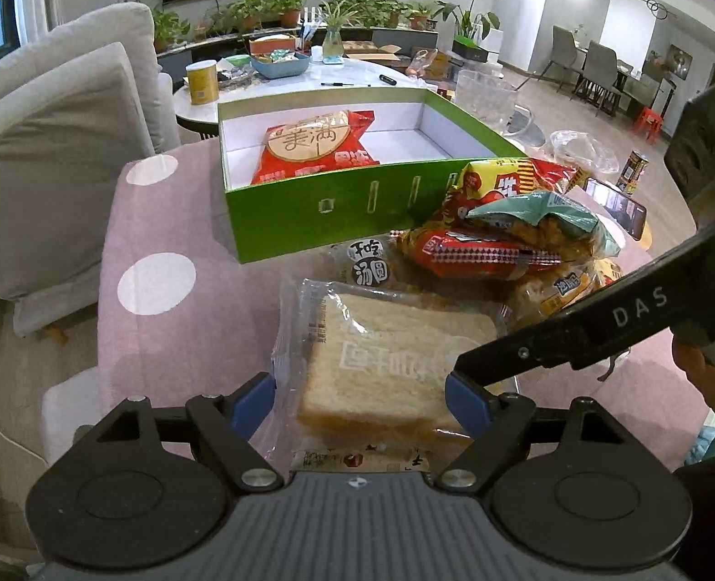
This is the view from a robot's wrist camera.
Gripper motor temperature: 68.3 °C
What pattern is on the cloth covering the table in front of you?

It has large white dots on a dusty pink background.

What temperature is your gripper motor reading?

My gripper motor is reading 68.3 °C.

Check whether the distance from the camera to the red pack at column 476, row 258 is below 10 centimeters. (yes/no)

No.

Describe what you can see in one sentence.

My gripper is at a packaged piece of bread-like food on a table with other snack packets and an open box, with another black gripper arm at the right and a living space with plants and chairs behind.

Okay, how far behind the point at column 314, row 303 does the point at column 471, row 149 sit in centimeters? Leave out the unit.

18.8

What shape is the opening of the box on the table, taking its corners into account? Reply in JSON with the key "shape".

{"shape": "rectangular"}

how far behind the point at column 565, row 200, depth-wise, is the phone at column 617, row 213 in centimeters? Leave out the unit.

32.9

